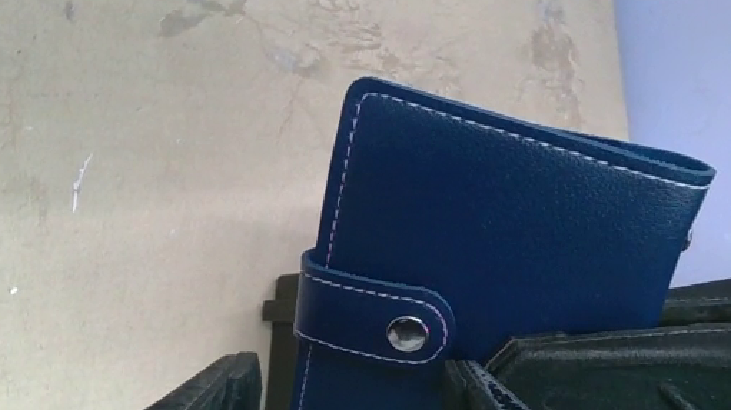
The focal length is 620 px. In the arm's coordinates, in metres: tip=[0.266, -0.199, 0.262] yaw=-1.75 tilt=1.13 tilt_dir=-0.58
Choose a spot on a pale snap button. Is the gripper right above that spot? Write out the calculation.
Pale snap button: pixel (405, 332)
Going straight down, the gripper lands at: (344, 368)
Offset right in the picture ≈ 0.006 m
Offset up in the picture ≈ 0.008 m
Picture right, in the arm's axes = (cos(yaw), sin(yaw)) = (cos(-1.75), sin(-1.75)) = (-0.178, -0.984)
Picture up, in the arm's axes = (-sin(yaw), cos(yaw)) = (0.984, -0.178)
Move = offset right × picture right + offset up × picture up = 0.006 × (-0.178, -0.984) + 0.008 × (0.984, -0.178) = (0.007, -0.007) m
Goal = tip + move = (0.266, -0.199) + (0.007, -0.007) = (0.273, -0.206) m
Length of the move = √(0.007² + (-0.007)²) = 0.010 m
Lined up (within 0.02 m)? 0.010 < 0.02, so yes
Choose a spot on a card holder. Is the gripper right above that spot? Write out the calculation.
Card holder: pixel (505, 225)
Going straight down, the gripper lands at: (344, 368)
Offset right in the picture ≈ 0.010 m
Offset up in the picture ≈ 0.030 m
Picture right, in the arm's axes = (cos(yaw), sin(yaw)) = (cos(-1.75), sin(-1.75)) = (-0.178, -0.984)
Picture up, in the arm's axes = (-sin(yaw), cos(yaw)) = (0.984, -0.178)
Move = offset right × picture right + offset up × picture up = 0.010 × (-0.178, -0.984) + 0.030 × (0.984, -0.178) = (0.028, -0.015) m
Goal = tip + move = (0.266, -0.199) + (0.028, -0.015) = (0.294, -0.214) m
Length of the move = √(0.028² + (-0.015)²) = 0.032 m
Lined up (within 0.02 m)? 0.032 ≥ 0.02, so no
